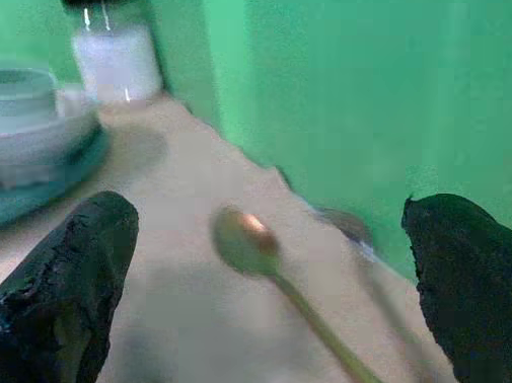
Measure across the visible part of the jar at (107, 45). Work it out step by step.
Physical size ~ 9.8 cm
Edges: (74, 53), (150, 35)
Apparent size = sqrt((150 - 74)**2 + (53 - 35)**2) = 78 px
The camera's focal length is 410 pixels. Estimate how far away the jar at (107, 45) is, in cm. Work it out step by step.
Depth = focal length * physical size / apparent size = 410 * 9.8 / 78 = 51.5 cm
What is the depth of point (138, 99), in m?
0.530
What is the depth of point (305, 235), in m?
0.287
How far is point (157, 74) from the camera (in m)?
0.537
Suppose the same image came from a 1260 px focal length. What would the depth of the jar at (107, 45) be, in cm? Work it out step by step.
Depth = focal length * physical size / apparent size = 1260 * 9.8 / 78 = 158.3 cm
